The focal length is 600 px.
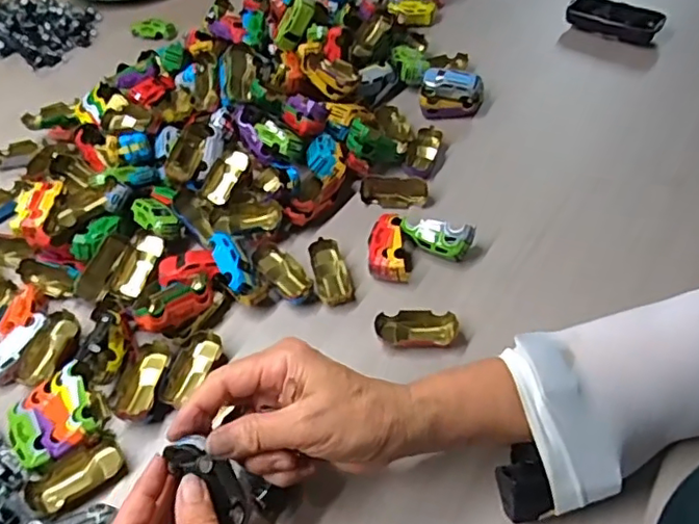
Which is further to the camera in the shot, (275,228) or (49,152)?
(49,152)

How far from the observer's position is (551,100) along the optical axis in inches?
26.90

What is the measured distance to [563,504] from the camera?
36.5 cm

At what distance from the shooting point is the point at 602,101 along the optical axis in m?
0.68

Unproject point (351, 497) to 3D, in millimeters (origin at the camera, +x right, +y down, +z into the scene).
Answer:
(1, 161, 412)

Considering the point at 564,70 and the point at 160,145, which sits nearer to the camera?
the point at 160,145

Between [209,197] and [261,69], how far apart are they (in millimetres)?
168

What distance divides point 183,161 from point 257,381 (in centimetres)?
33.1

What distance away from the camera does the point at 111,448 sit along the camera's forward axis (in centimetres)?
44.3

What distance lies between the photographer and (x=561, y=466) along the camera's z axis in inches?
14.24

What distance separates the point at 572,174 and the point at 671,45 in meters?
0.19

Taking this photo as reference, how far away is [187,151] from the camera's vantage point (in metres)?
0.62

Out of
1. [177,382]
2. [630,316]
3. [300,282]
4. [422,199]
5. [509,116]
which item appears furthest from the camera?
[509,116]

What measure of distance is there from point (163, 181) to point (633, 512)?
1.612ft

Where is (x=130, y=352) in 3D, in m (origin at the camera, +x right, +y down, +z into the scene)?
(-0.173, 0.072, 0.477)

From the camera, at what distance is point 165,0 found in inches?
36.11

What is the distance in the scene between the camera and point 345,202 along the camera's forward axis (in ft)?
2.01

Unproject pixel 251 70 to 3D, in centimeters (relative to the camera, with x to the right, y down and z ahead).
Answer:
(-10.8, -21.1, 66.3)

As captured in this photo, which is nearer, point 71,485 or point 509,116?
point 71,485

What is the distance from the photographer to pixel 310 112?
602 mm

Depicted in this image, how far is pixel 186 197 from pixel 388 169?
0.20m

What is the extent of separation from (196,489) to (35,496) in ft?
0.51

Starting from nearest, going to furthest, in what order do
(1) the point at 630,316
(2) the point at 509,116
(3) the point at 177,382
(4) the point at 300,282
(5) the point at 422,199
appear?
(1) the point at 630,316 < (3) the point at 177,382 < (4) the point at 300,282 < (5) the point at 422,199 < (2) the point at 509,116
